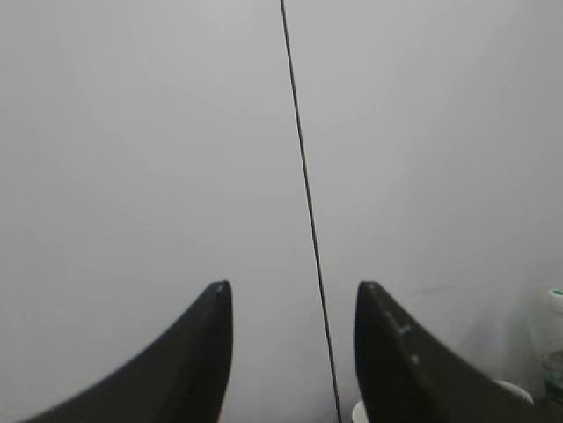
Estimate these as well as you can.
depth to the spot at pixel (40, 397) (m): 0.46
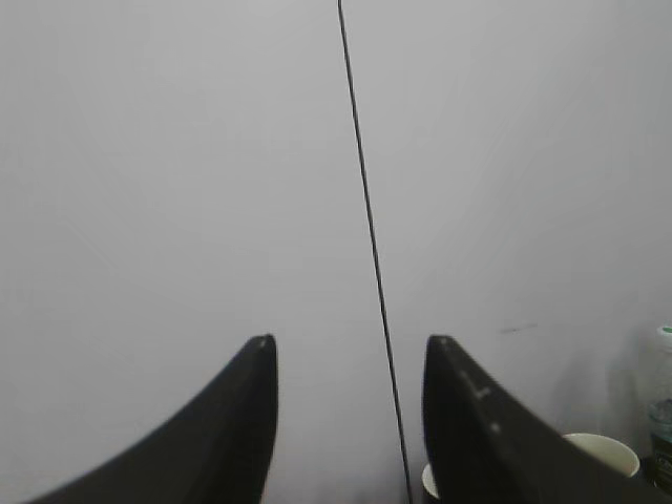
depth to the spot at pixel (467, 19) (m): 0.48
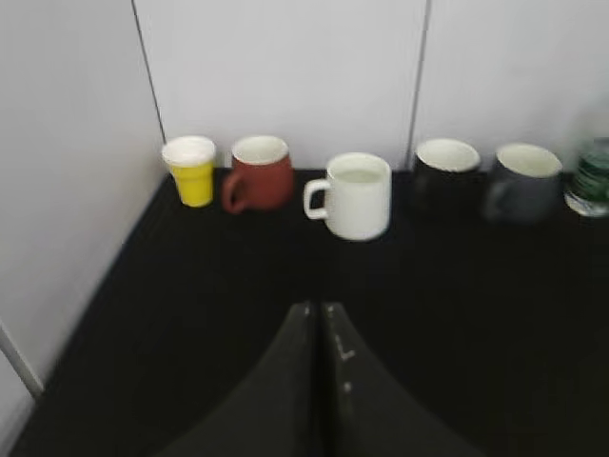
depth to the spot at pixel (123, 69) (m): 0.63
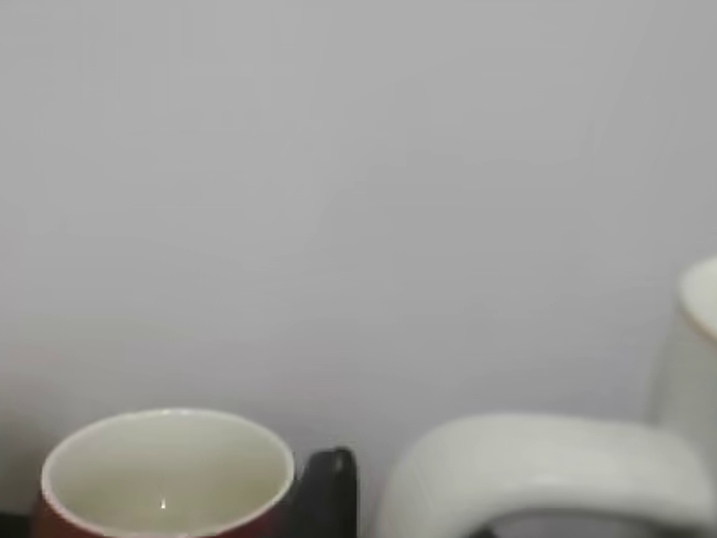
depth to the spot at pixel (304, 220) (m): 0.35
